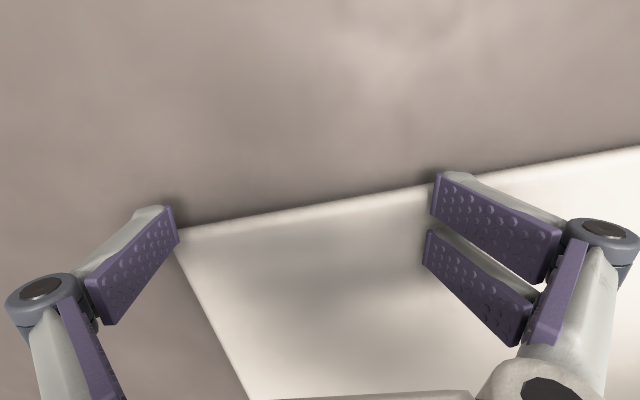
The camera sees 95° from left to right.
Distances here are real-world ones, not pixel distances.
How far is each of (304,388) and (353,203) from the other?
0.130 meters

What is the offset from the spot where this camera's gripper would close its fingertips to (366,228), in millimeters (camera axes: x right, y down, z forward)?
(25, 4, 2)

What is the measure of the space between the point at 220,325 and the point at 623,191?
0.198m

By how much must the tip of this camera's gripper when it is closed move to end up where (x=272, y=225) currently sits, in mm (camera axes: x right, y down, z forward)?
(-18, 3, 3)

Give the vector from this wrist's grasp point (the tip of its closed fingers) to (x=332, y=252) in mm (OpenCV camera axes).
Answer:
(10, 16, 8)

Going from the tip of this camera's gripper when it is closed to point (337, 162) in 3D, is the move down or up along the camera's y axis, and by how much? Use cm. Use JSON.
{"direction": "up", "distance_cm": 2.5}

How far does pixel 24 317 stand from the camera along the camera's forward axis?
0.236 ft

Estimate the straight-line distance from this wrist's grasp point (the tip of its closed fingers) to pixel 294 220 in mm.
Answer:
8

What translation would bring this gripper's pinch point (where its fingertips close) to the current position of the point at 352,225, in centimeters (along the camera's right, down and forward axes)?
(1.8, 0.3, 0.1)

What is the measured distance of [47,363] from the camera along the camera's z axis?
6.3cm

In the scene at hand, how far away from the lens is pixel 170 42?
0.364 ft

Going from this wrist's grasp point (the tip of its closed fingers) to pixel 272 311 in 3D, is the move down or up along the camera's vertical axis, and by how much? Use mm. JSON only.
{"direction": "down", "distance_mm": 51}

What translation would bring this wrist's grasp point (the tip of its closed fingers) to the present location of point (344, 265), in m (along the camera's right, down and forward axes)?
(0.016, 0.023, 0.011)

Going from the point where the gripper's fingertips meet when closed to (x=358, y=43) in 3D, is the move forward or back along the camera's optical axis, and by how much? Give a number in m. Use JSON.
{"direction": "back", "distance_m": 0.021}

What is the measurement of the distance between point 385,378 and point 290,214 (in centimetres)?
12.2

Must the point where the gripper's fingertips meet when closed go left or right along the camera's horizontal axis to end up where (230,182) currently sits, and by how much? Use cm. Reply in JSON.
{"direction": "left", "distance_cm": 3.7}

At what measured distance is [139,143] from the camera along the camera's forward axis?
128 mm

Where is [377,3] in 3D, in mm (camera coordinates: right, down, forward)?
(20, -70, 104)

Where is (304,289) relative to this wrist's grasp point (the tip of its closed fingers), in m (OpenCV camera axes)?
(-0.004, 0.037, 0.018)

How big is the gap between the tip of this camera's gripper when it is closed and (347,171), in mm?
27
